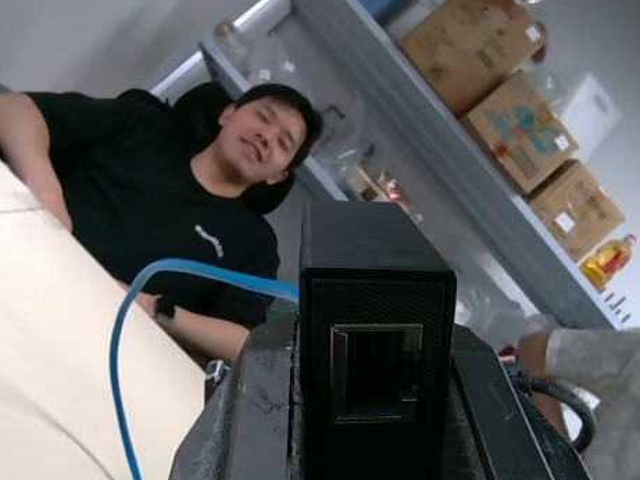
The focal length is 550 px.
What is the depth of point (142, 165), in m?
0.981
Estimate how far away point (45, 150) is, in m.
0.858
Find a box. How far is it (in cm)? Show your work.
Pixel: (478, 36)
Edge pixels: (427, 79), (518, 4)
Apparent size = sqrt((518 - 427)^2 + (79 - 4)^2) = 118 px
Actual size ≈ 27.4 cm
Depth = focal length * actual size / apparent size = 550 * 27.4 / 118 = 127.7 cm
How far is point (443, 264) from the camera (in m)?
0.073
